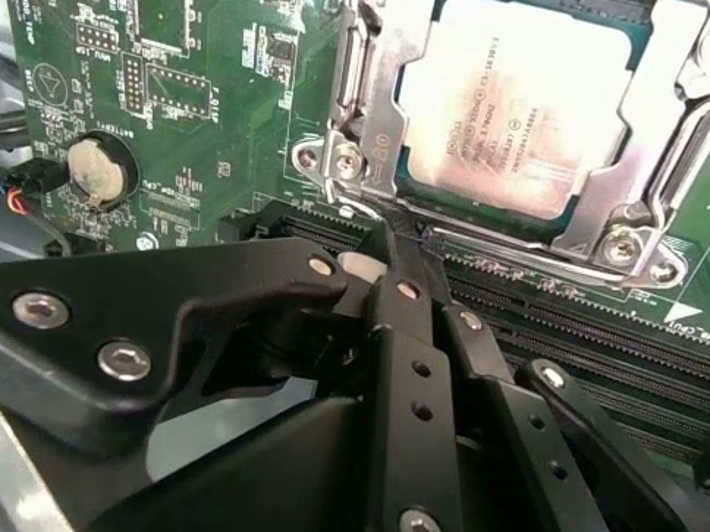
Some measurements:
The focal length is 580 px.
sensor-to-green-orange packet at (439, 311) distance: Not in the image.
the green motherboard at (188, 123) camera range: 16.6 cm.
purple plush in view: N.
